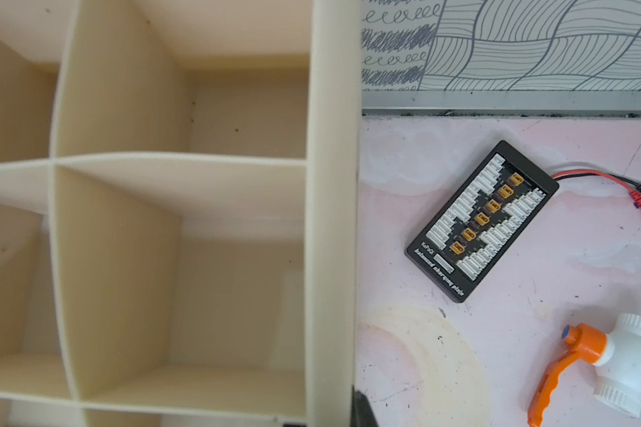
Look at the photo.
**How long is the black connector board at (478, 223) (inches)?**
6 inches.

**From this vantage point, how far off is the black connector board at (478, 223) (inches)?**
13 inches.

